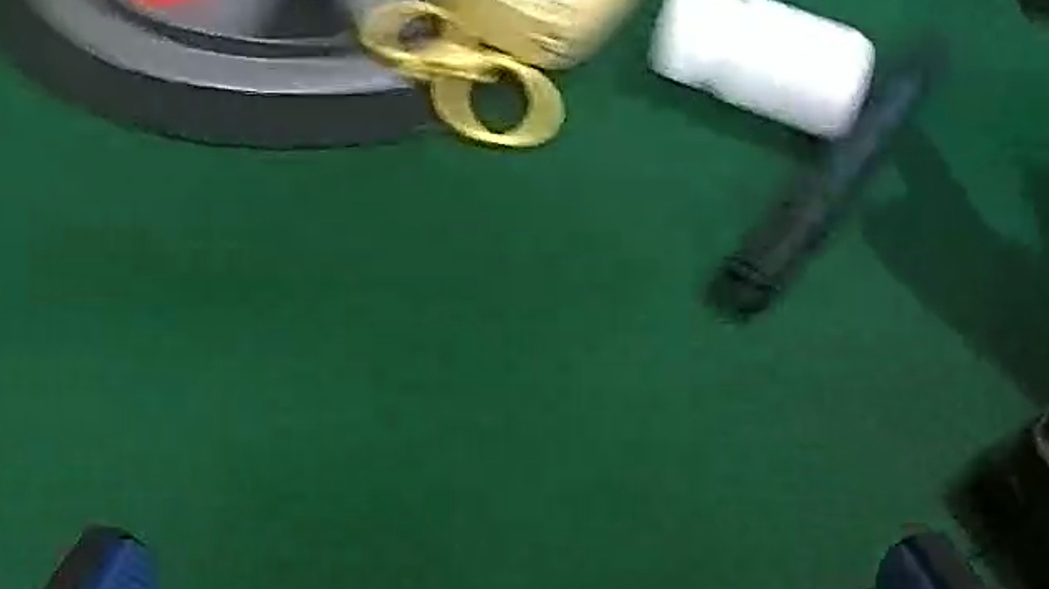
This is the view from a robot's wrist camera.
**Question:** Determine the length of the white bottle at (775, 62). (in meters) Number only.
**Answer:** 0.064

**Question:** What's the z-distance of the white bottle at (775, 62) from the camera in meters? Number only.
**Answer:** 0.282

